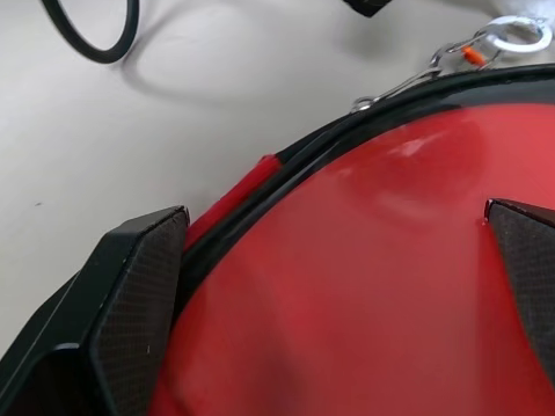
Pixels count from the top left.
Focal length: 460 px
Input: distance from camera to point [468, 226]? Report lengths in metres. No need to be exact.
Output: 0.10
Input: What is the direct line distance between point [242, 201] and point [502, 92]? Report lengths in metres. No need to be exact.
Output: 0.08
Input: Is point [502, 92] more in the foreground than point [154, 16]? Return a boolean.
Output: True
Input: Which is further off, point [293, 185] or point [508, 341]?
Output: point [293, 185]
